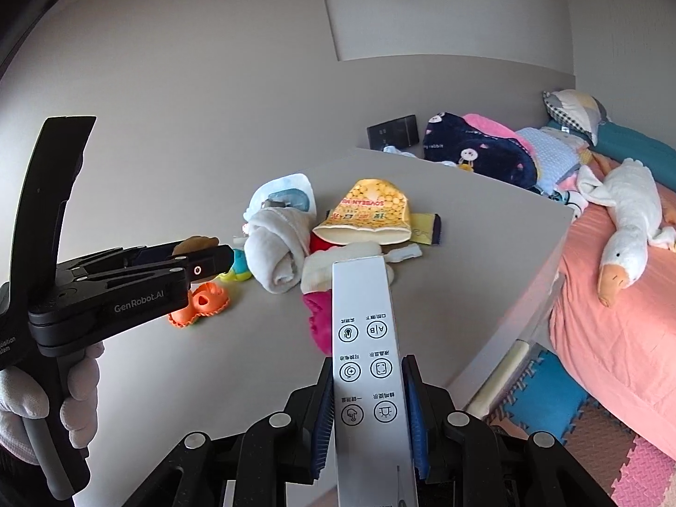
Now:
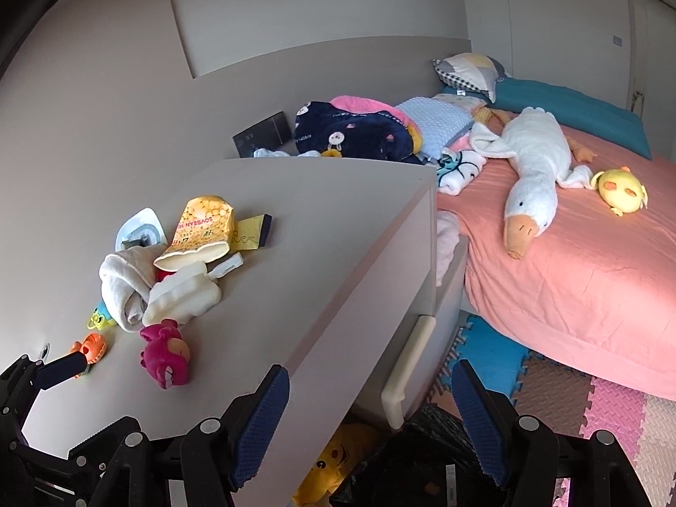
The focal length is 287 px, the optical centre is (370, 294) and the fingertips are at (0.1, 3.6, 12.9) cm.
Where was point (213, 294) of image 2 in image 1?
[390, 276]
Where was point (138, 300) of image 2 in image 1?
[289, 262]
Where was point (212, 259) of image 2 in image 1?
[388, 243]
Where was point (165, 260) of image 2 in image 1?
[332, 230]
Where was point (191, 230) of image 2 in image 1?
[357, 208]
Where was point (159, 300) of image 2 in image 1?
[328, 268]
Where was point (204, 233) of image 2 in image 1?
[374, 215]
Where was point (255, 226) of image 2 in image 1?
[427, 223]
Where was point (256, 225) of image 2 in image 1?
[429, 221]
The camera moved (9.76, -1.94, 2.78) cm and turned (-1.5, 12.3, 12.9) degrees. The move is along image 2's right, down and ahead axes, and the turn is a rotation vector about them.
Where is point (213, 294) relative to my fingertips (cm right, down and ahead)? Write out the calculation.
In image 1: (390, 276)
Lens distortion: too large to triangulate
Estimated depth ≈ 23.1 cm
Right of the camera ≈ -14.1 cm
Down from the camera ≈ -0.1 cm
Offset = (right, down, depth) − fingertips = (-14.1, -0.1, 23.1) − (0.1, 3.6, 12.9) = (-14.2, -3.7, 10.2) cm
Between the fingers? no
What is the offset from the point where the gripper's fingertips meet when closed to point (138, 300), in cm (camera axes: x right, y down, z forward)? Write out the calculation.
In image 1: (289, 262)
Lens distortion: too large to triangulate
Estimated depth ≈ 22.4 cm
Right of the camera ≈ -23.8 cm
Down from the camera ≈ 0.5 cm
Offset = (right, down, depth) − fingertips = (-23.8, 0.5, 22.4) − (0.1, 3.6, 12.9) = (-23.9, -3.1, 9.5) cm
Between the fingers? no
